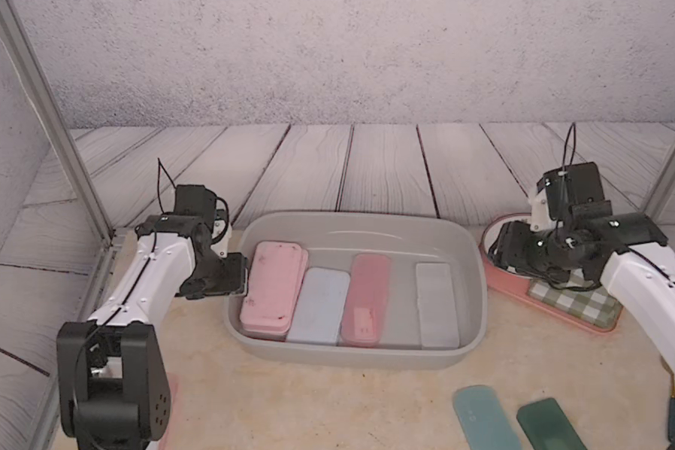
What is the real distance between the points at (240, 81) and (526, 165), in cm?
58.7
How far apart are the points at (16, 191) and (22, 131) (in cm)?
10.4
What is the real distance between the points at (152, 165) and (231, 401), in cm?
51.1
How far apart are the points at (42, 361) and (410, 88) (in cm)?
82.6
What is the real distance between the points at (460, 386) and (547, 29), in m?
0.62
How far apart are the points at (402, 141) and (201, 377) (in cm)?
58.2
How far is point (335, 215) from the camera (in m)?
1.25
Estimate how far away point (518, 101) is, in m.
1.04
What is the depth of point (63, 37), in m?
0.94
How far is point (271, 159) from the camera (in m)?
1.14
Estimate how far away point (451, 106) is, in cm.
105.1
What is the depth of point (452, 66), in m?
0.99
